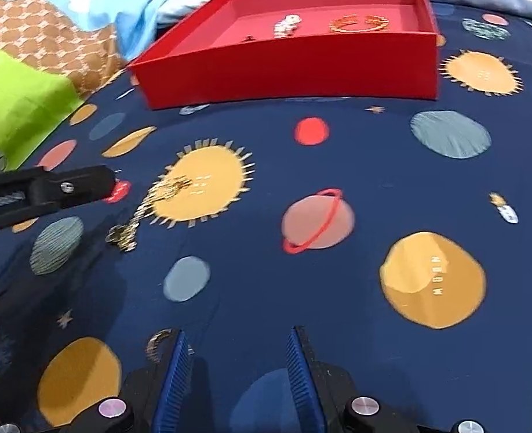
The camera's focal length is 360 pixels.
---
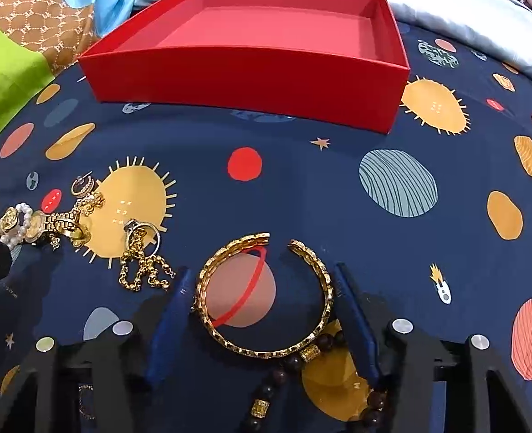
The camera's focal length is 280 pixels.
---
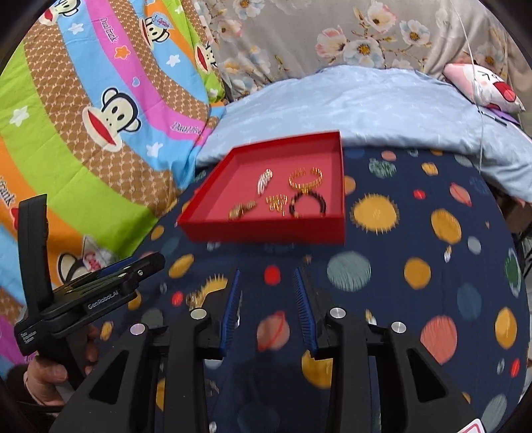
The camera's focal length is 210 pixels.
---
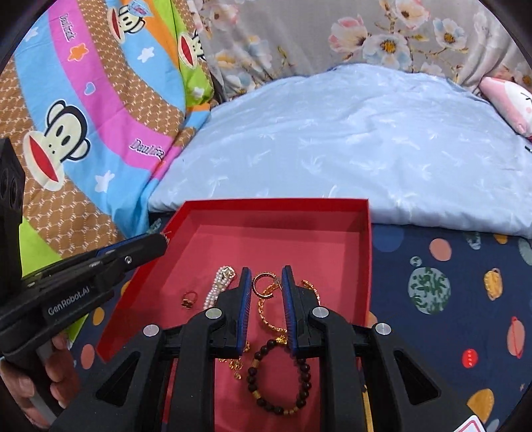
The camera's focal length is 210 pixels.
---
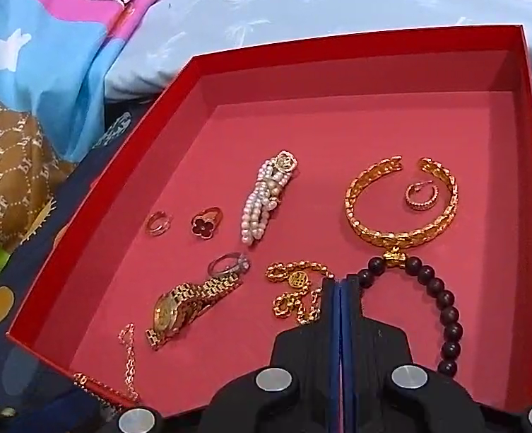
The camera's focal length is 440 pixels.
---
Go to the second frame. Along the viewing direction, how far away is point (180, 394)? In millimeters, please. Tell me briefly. Looks like 100 mm.
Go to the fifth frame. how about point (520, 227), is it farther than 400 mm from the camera No.
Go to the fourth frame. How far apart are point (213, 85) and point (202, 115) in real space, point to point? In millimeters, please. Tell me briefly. Somewhere around 305 mm.
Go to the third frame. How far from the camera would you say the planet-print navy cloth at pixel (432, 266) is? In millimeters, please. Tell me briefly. Around 173 mm.
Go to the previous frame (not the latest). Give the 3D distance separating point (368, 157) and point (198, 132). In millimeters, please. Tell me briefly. Around 503 mm.
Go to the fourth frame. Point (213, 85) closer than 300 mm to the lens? No.
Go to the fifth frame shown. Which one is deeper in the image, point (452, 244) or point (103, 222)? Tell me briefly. I think point (103, 222).
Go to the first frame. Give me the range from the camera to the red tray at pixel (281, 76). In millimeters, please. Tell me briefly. Maybe 245 mm.
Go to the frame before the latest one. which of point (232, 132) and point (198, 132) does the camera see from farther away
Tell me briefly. Farther: point (198, 132)
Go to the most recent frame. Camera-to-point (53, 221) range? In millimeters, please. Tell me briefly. Roughly 349 mm.
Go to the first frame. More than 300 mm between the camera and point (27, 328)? No.
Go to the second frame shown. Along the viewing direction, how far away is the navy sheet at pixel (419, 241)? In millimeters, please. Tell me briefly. I'd say 129 mm.
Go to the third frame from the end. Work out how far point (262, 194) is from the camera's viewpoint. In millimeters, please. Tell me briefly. Somewhere near 361 mm.
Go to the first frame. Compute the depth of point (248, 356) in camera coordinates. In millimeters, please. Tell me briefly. Close to 140 mm.
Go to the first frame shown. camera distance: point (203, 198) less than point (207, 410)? No.
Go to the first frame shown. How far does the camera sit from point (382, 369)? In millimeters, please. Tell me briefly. Its depth is about 123 mm.
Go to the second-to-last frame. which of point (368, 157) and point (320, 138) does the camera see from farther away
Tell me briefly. I think point (320, 138).
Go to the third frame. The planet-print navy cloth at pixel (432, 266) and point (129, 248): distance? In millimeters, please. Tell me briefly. Roughly 525 mm in a straight line.
